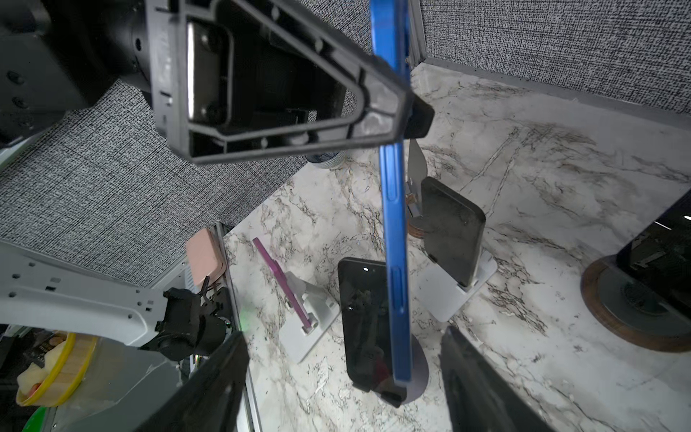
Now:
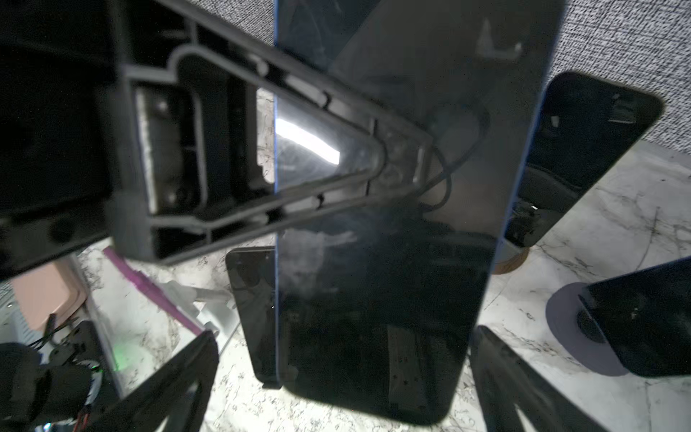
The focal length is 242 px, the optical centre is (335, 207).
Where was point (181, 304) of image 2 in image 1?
[296, 293]
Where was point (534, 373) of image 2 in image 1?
moved
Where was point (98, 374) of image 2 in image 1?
[229, 330]
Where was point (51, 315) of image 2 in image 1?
[206, 277]
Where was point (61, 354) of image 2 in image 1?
[208, 307]
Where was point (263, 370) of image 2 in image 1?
[355, 370]
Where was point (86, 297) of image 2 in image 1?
[226, 269]
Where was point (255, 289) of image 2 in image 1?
[359, 296]
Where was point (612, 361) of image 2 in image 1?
out of view
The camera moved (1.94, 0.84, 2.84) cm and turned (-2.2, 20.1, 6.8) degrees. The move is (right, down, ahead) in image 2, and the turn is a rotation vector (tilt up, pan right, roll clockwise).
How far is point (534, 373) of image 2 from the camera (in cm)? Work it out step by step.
Same point in image 1: it moved, so can't triangulate
Depth by eye ≈ 6.9 cm
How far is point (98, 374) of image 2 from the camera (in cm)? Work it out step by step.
Same point in image 1: (229, 330)
Lens distortion: small, but non-square pixels can throw off triangulation
Depth by eye ≈ 35.5 cm
